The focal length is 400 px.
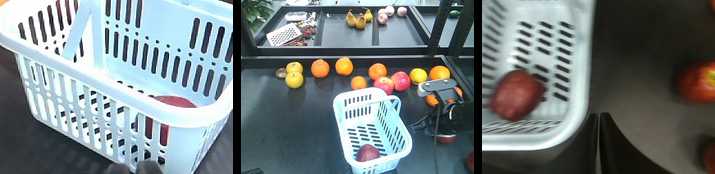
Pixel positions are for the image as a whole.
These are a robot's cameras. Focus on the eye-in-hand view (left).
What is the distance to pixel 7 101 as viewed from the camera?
566 mm

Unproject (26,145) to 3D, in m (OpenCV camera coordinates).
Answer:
(-0.111, 0.073, 0.507)

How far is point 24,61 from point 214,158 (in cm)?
25.0

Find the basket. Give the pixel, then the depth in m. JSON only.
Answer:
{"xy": [70, 102], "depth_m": 0.456}

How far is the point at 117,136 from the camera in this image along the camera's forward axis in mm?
448

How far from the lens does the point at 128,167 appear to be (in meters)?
0.11

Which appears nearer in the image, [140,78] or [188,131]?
[188,131]

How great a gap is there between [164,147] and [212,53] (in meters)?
0.15

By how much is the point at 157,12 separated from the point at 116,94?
194mm

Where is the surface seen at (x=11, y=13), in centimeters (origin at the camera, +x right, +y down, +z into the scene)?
(-11.6, -8.1, 45.5)

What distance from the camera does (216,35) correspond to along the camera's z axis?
48.9 centimetres

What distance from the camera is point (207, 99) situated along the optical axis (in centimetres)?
52.9

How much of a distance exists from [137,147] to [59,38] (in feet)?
0.62

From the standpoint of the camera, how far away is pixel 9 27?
44.9cm

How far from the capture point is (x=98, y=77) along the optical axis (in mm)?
372

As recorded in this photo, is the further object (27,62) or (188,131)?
(27,62)

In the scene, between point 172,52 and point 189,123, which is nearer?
point 189,123

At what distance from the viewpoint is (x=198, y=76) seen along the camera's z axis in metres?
0.55
